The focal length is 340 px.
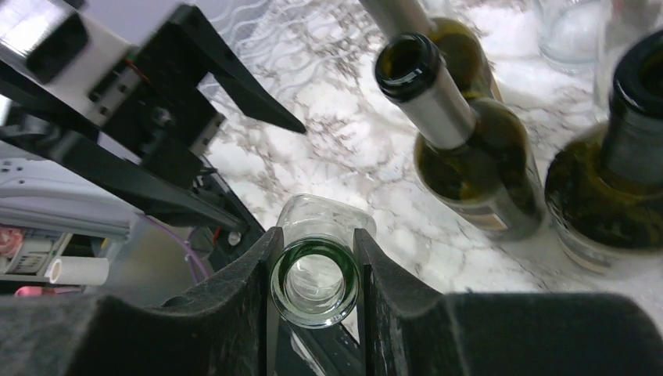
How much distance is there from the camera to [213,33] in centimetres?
25.2

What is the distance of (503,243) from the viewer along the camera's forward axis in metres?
0.363

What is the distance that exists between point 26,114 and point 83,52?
5.6cm

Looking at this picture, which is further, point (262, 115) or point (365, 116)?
point (365, 116)

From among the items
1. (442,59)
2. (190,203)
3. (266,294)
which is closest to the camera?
(266,294)

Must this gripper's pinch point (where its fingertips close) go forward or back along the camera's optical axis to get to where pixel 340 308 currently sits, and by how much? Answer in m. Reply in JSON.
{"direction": "back", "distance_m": 0.028}

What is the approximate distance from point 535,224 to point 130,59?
1.179 feet

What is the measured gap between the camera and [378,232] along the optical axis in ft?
1.492

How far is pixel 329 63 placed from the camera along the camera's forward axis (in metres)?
0.593

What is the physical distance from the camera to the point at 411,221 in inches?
16.98

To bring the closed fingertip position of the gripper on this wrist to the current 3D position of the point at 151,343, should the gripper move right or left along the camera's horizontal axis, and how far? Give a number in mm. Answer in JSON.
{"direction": "left", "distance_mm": 20}

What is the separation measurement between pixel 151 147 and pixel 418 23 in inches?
8.26

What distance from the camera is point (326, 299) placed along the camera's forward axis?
0.122 meters

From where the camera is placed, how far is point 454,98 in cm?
15.7

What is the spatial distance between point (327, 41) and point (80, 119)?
46.6 cm

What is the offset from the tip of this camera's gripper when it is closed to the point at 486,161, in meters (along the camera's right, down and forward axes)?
(0.095, -0.036, 0.050)

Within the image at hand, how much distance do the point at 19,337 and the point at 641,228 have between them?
0.207 meters

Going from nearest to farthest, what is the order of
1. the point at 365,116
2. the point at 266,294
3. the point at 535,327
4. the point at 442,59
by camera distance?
the point at 535,327 < the point at 266,294 < the point at 442,59 < the point at 365,116

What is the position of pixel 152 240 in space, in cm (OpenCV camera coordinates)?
(-41.3, 11.6, 77.1)

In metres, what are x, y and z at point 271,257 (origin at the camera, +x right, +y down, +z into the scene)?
(-0.021, 0.022, 0.113)

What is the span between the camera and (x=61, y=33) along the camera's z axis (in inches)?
7.43

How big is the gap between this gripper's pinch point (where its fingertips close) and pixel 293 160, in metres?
0.441

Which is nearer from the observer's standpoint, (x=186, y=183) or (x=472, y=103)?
(x=472, y=103)

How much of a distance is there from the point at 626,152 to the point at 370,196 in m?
0.362

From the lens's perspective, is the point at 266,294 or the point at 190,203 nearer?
the point at 266,294

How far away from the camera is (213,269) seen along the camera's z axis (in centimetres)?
62.1

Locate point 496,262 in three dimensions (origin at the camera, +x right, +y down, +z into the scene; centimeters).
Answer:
(17.5, 7.7, 36.4)
